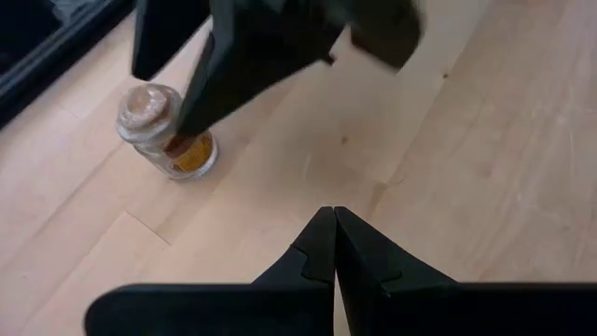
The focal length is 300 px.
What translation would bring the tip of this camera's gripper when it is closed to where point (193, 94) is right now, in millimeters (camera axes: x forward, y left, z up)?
(18, 55, 51)

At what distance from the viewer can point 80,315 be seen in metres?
0.172

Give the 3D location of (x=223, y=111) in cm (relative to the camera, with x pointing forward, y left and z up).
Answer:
(13.9, 3.6, 2.7)

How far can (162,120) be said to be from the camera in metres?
0.158

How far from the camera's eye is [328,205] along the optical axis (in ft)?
0.578

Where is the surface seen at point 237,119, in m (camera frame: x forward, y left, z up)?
(0.216, 0.045, 0.037)

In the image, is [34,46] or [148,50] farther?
[34,46]

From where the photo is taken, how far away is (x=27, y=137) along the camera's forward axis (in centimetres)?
24.7

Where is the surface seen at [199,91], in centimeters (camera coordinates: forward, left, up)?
(12.5, 4.2, 3.3)

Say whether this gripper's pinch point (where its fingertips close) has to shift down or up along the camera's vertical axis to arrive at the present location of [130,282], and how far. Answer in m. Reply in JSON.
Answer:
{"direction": "down", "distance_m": 0.046}

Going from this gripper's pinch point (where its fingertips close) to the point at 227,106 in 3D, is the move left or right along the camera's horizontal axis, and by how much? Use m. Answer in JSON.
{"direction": "left", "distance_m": 0.044}

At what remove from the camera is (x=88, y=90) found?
0.853 ft

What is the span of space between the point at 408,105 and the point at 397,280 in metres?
0.163

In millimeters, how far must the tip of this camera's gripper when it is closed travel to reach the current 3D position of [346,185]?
73

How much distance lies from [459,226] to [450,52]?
0.413ft

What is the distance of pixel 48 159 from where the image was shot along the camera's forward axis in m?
0.232

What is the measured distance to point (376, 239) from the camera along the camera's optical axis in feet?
0.249

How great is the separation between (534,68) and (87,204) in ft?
1.026

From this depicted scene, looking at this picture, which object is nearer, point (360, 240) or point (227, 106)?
point (360, 240)

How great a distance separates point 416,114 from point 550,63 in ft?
0.310

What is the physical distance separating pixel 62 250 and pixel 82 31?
0.209 metres

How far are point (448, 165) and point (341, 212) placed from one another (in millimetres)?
107

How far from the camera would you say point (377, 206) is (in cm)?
17.1

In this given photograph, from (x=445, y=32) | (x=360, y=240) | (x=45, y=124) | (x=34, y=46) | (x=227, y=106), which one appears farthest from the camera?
(x=34, y=46)

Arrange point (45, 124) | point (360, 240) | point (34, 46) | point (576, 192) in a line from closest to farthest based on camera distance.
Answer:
point (360, 240) < point (576, 192) < point (45, 124) < point (34, 46)

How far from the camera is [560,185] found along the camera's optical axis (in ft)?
0.525
